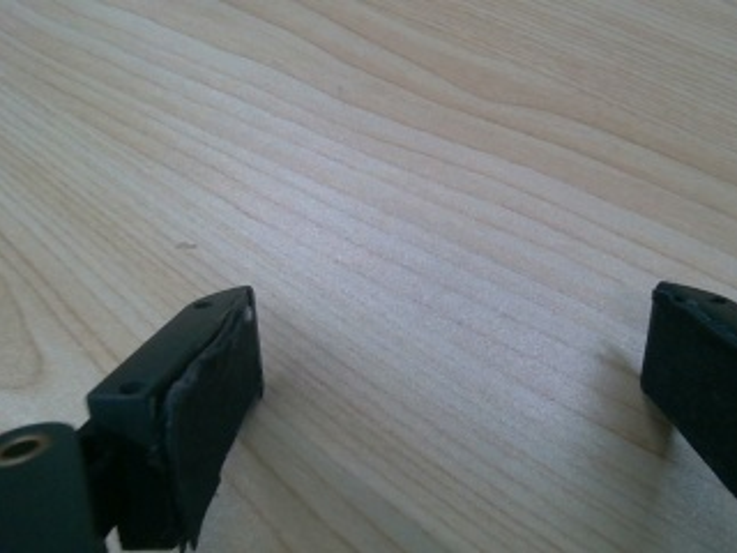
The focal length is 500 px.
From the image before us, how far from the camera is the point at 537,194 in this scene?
0.403 feet

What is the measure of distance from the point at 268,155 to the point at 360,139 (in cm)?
2.5

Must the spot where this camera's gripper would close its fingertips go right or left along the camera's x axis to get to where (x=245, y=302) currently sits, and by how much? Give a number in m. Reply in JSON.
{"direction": "left", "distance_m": 0.039}

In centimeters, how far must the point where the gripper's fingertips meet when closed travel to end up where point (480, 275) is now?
1.0

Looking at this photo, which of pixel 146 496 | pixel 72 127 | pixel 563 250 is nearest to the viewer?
pixel 146 496

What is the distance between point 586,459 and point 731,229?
69 millimetres

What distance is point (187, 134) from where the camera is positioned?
0.460 feet

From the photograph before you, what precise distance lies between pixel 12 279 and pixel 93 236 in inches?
0.75

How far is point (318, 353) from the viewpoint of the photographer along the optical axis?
10.7 centimetres

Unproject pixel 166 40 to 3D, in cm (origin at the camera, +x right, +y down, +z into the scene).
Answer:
(-6.2, -7.4, 16.1)

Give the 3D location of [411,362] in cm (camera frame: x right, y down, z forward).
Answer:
(0.9, 1.8, 10.4)

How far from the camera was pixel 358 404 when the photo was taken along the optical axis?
0.101m

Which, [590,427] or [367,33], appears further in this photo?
[367,33]

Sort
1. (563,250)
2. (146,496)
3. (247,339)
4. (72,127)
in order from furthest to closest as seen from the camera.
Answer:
(72,127)
(563,250)
(247,339)
(146,496)

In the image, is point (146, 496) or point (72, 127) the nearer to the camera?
point (146, 496)

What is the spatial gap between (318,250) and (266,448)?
0.045 meters

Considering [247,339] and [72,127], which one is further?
[72,127]

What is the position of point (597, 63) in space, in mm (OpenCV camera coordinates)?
(69, -64, 145)

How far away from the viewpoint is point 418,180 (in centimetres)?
12.7

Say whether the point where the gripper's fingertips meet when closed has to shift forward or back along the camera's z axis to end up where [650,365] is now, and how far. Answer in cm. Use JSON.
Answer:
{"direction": "back", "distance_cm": 2.3}

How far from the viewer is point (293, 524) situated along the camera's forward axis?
0.092 m

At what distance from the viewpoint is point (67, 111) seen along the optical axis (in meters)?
0.148

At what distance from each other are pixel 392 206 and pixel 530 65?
66mm

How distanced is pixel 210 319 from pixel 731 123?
14.3 cm

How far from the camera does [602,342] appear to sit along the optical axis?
0.339 feet

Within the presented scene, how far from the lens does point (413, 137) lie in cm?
13.5

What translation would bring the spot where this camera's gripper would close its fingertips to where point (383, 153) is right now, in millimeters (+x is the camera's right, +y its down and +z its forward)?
(-14, -39, 21)
